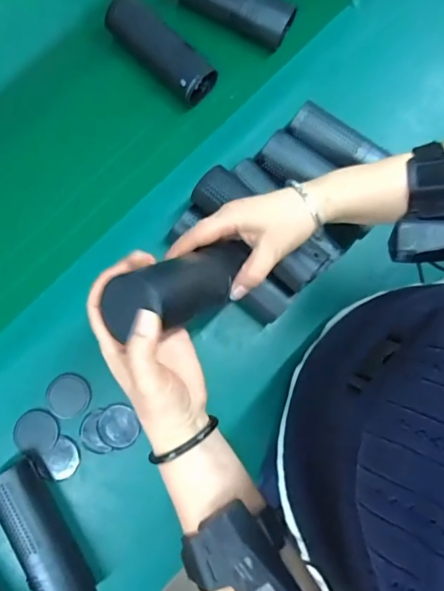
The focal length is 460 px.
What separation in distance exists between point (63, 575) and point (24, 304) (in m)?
0.343

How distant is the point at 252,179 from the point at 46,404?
0.363m

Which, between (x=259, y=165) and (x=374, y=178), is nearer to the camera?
(x=374, y=178)

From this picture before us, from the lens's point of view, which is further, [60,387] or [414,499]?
[60,387]

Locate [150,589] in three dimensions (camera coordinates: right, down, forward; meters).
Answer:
(-0.083, 0.328, 0.506)

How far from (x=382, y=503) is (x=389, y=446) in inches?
0.96

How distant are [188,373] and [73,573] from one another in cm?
28.3

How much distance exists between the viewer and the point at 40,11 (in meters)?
0.710

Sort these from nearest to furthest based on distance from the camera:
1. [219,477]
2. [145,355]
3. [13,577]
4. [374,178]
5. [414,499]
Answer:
1. [414,499]
2. [145,355]
3. [219,477]
4. [374,178]
5. [13,577]

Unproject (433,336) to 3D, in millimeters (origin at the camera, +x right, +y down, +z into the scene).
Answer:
(103, 20, 242)

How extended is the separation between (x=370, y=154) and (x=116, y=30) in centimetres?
37.0

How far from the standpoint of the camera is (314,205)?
39.9 cm

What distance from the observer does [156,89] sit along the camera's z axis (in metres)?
0.616

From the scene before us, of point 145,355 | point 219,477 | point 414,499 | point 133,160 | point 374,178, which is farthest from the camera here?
point 133,160

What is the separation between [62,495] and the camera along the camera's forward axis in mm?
519

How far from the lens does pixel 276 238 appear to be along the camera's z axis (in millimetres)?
400

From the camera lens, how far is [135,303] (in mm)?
312

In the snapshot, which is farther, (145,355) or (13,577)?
(13,577)

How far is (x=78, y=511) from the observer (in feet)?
1.701

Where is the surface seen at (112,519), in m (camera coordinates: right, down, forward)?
(-0.130, 0.259, 0.519)

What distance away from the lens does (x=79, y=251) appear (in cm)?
64.3

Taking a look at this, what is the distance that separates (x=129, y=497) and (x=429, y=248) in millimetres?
407

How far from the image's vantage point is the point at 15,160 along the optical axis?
0.605 meters
